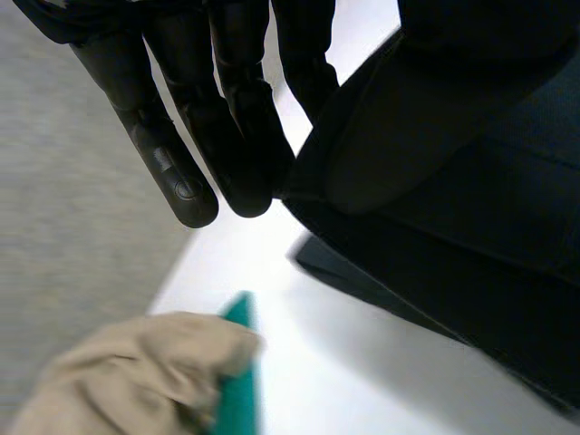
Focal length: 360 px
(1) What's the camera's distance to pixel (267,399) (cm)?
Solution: 30.3 cm.
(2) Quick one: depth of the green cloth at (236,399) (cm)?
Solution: 32.3 cm.
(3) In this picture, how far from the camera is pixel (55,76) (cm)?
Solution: 54.2 cm.
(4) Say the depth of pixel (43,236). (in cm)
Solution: 55.3 cm.
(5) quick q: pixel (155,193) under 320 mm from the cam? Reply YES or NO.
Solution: NO.
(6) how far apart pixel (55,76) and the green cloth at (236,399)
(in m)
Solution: 0.542 m.
